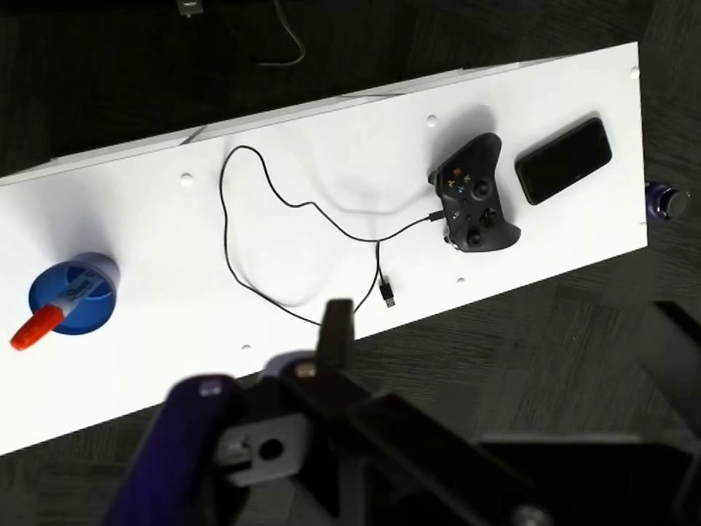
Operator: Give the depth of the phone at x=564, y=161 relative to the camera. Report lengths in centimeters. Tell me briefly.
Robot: The phone at x=564, y=161 is at a depth of 71 cm.
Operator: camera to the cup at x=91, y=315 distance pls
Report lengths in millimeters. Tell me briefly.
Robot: Seen from the camera, the cup at x=91, y=315 lies at a depth of 582 mm.
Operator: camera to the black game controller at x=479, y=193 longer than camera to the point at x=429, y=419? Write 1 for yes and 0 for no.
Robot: 1
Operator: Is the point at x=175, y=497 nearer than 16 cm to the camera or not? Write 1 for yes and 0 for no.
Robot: 1
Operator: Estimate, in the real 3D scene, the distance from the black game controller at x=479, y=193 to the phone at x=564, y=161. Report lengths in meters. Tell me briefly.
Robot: Between the black game controller at x=479, y=193 and the phone at x=564, y=161, the distance is 0.16 m.
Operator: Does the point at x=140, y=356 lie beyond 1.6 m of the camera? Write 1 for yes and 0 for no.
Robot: 0
